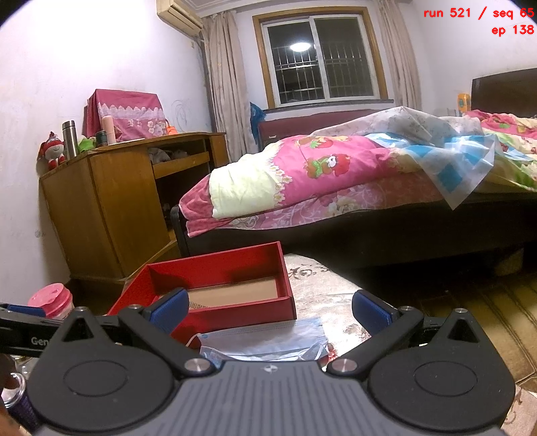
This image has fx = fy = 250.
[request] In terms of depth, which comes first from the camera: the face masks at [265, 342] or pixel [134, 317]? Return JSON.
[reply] {"value": "pixel [134, 317]"}
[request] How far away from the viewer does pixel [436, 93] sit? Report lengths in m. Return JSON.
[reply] {"value_m": 2.184}
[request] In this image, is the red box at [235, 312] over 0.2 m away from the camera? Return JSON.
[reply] {"value": true}
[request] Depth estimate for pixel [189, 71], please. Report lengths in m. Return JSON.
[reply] {"value_m": 2.223}
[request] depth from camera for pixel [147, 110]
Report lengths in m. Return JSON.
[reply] {"value_m": 1.450}
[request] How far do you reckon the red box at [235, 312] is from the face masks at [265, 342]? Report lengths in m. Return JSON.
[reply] {"value_m": 0.056}
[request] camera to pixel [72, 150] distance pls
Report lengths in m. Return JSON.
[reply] {"value_m": 0.769}
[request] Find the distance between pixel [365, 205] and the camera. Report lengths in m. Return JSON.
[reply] {"value_m": 0.566}
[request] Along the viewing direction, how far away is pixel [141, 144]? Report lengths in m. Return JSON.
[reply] {"value_m": 0.944}
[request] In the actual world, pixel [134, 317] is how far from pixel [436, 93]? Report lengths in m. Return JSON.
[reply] {"value_m": 3.432}
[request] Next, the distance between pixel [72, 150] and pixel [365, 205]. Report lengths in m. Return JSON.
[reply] {"value_m": 1.122}
